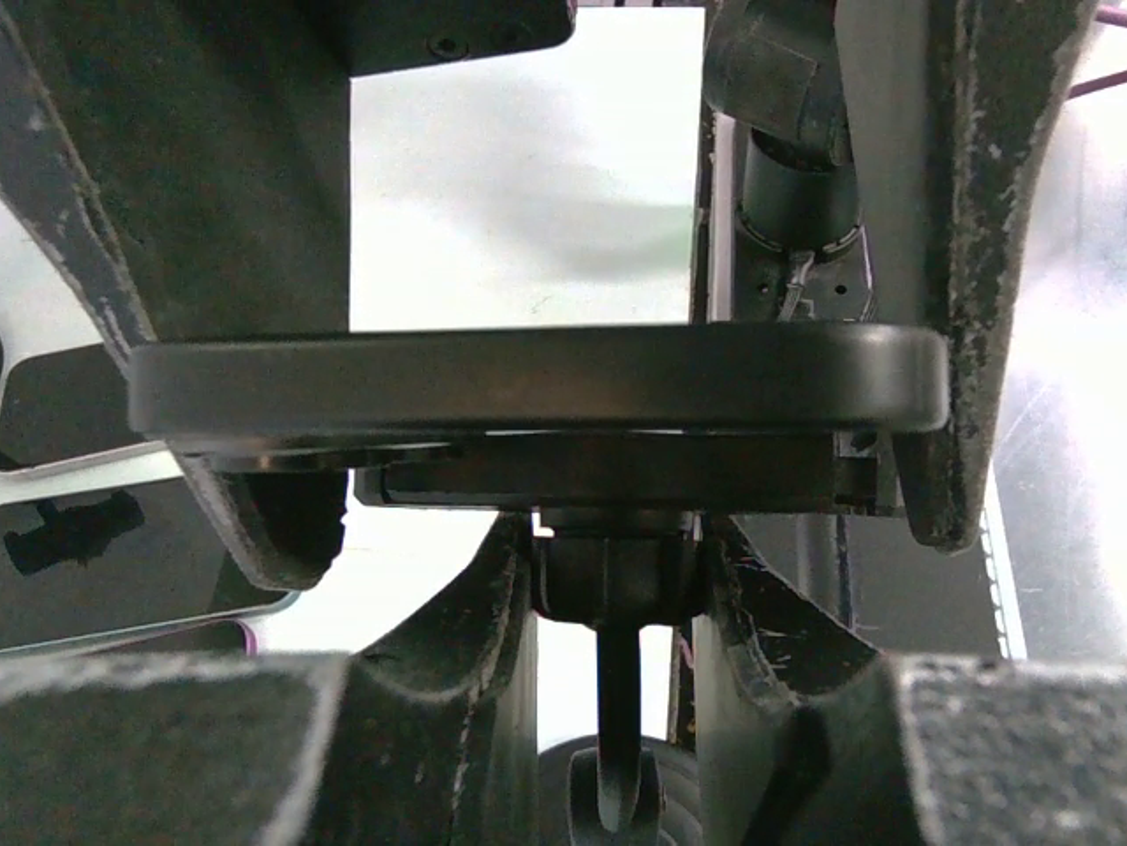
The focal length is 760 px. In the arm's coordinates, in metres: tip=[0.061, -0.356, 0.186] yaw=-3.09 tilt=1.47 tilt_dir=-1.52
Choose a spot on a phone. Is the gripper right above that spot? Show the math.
Phone: pixel (103, 563)
Spot straight below the gripper: (656, 716)
Gap right in the image ≈ -0.241 m
Gap up in the image ≈ 0.065 m
Image right, in the arm's axes = (cos(yaw), sin(yaw)) = (cos(-3.09), sin(-3.09)) = (-0.999, -0.052)
Image up, in the arm's axes = (-sin(yaw), cos(yaw)) = (0.052, -0.999)
Move = gap right · image right + gap up · image up = -0.241 · (-0.999, -0.052) + 0.065 · (0.052, -0.999) = (0.244, -0.052) m
Goal = tip + move = (0.061, -0.356) + (0.244, -0.052) = (0.305, -0.408) m
Distance to move = √(0.244² + (-0.052)²) = 0.249 m
Lined up (within 0.02 m)? 0.249 ≥ 0.02, so no
